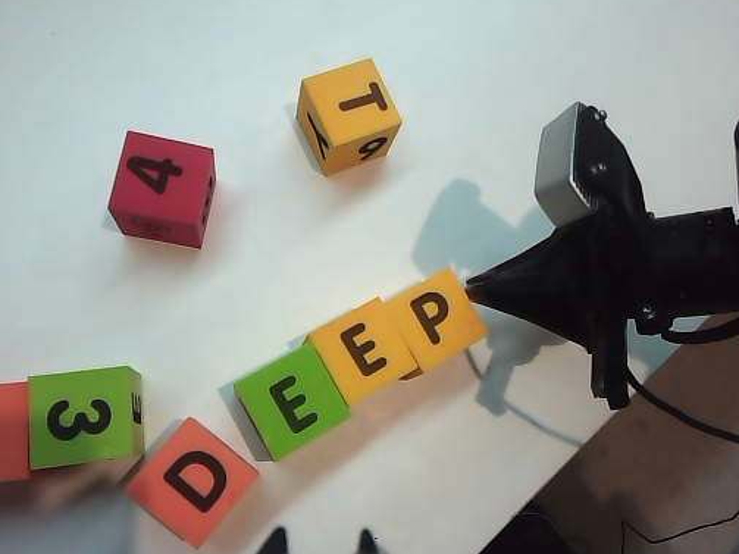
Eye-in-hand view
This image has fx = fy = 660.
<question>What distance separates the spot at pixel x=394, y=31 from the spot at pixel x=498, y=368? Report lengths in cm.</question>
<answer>I get 26.7 centimetres.</answer>
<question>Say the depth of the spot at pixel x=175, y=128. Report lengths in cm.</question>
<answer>Depth: 46.4 centimetres.</answer>
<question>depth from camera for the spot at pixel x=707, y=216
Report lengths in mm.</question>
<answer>I'd estimate 348 millimetres.</answer>
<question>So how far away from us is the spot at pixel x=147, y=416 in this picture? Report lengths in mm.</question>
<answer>The spot at pixel x=147, y=416 sits about 415 millimetres away.</answer>
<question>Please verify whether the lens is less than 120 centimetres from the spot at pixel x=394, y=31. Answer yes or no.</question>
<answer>Yes</answer>
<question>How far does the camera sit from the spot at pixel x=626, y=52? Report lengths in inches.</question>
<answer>Approximately 21.7 inches.</answer>
